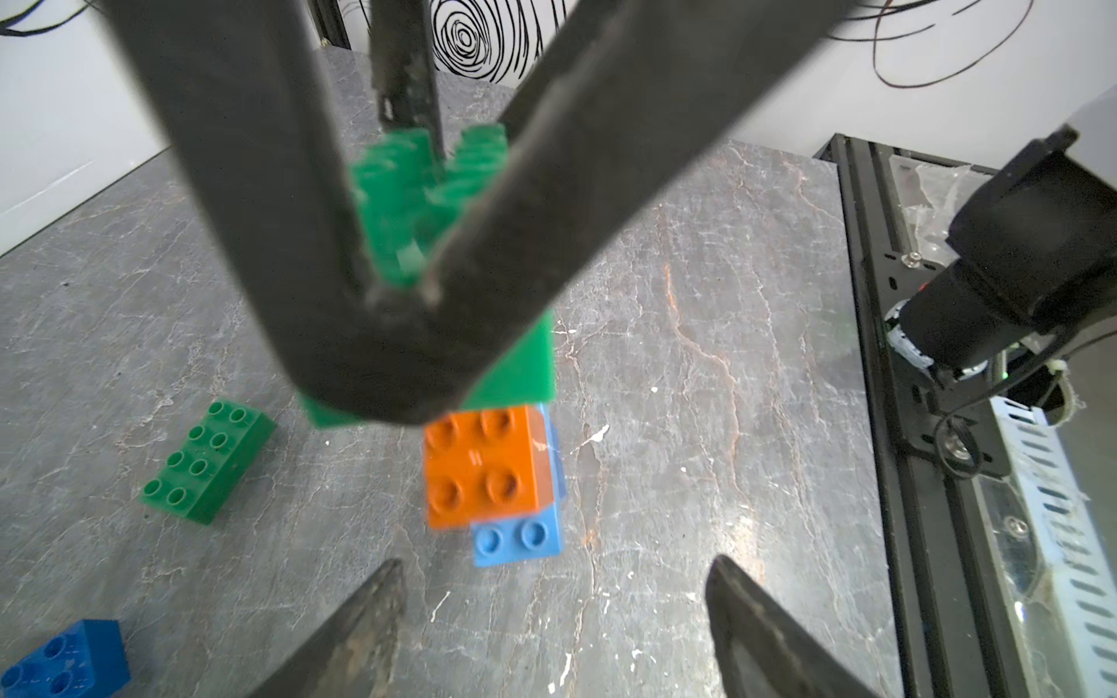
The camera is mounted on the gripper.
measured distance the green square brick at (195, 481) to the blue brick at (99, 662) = 80 mm
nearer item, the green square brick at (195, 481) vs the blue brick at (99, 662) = the blue brick
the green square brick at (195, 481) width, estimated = 38 mm
